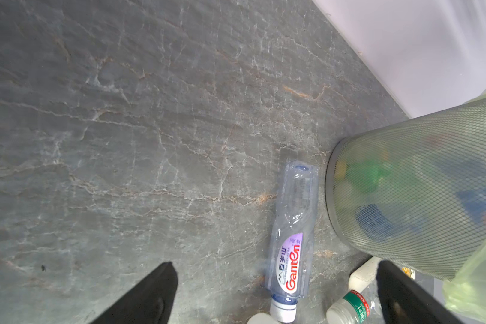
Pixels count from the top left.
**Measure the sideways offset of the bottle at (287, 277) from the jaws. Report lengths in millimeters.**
right: 20

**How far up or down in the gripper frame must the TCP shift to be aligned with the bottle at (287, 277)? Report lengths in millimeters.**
down: 134

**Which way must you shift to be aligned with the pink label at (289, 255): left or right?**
right

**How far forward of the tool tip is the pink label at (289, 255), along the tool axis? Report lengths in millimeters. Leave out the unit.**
107

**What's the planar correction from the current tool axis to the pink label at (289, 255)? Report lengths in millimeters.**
right: 23; down: 116

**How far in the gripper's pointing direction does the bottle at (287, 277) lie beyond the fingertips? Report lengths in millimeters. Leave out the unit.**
92

